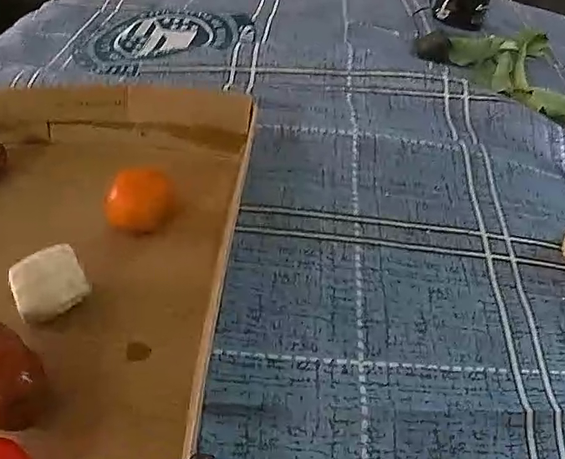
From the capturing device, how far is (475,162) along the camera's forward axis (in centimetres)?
30.9

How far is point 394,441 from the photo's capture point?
178mm

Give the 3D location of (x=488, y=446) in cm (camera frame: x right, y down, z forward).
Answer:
(8.0, 8.5, 17.7)

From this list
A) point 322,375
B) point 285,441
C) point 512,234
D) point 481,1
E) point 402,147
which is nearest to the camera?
point 285,441

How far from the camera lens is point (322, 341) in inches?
8.29

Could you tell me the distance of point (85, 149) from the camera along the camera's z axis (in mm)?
290

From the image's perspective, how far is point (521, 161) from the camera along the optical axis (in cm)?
32.1

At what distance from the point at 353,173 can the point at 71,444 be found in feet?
0.677

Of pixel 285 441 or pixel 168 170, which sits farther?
pixel 168 170

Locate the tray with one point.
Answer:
[221,262]

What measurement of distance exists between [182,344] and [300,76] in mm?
237

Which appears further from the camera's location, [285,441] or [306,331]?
[306,331]

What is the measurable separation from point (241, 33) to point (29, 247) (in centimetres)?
27.3

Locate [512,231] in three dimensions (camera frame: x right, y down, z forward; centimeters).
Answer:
(13.0, -0.2, 27.3)

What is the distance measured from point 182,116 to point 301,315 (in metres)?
0.136

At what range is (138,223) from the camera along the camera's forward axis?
0.234 meters

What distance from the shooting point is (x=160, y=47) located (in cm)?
40.4

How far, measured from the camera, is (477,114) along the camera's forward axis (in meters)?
0.353
